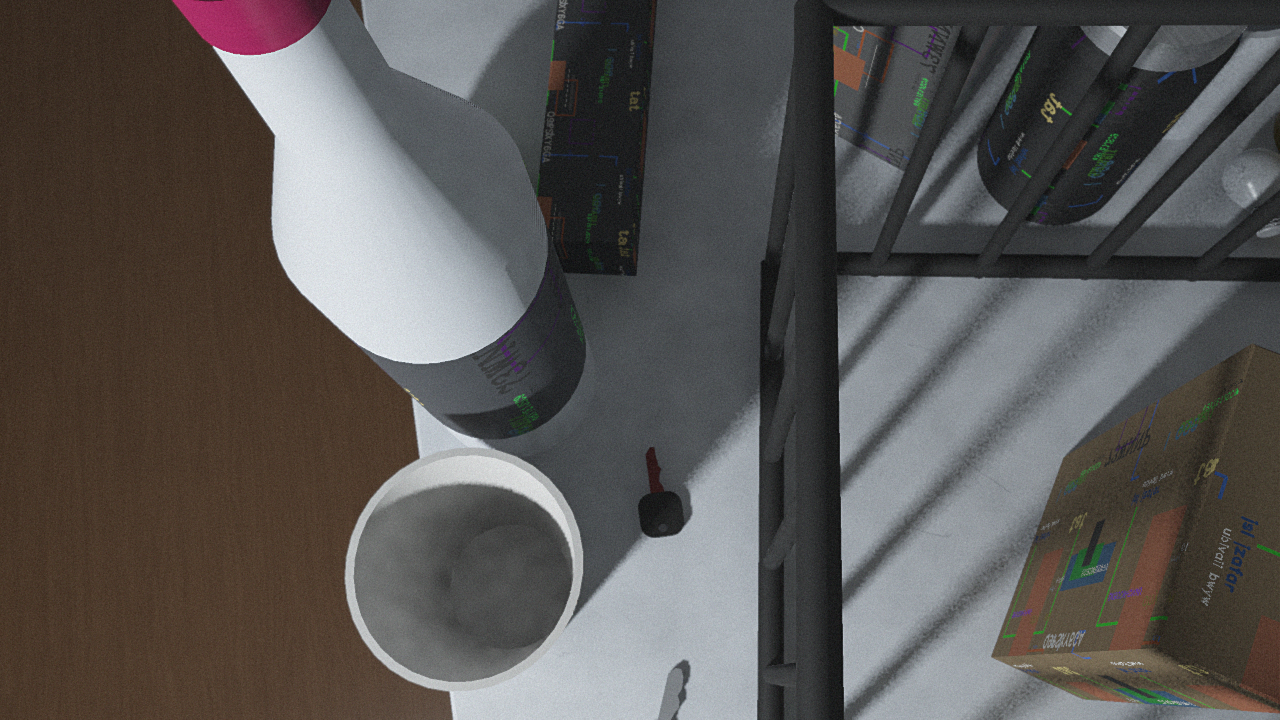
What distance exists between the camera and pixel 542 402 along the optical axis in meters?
0.404

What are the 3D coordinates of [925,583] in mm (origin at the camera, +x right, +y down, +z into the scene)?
(122, 95, 440)

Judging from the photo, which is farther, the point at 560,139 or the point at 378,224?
the point at 560,139

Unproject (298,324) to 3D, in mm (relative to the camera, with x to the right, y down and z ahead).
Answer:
(-398, -41, 1201)

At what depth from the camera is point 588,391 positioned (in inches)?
18.08

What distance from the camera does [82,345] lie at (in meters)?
1.210

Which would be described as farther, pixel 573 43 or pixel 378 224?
pixel 573 43

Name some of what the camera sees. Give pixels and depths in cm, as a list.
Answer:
- box (1164, 553): 29.2 cm
- bulb (1254, 182): 45.9 cm

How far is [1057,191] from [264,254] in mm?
1006

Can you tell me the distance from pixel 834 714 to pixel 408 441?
966mm

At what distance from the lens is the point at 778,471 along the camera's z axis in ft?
1.461

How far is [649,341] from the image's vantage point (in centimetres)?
47.9

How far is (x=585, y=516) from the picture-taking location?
0.457 meters

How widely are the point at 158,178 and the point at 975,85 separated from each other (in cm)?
108.0

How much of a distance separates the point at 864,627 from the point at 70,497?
1.031 m

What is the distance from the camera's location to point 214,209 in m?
1.252

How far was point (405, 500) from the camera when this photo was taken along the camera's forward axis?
0.384 meters

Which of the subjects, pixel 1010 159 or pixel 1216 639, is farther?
pixel 1010 159
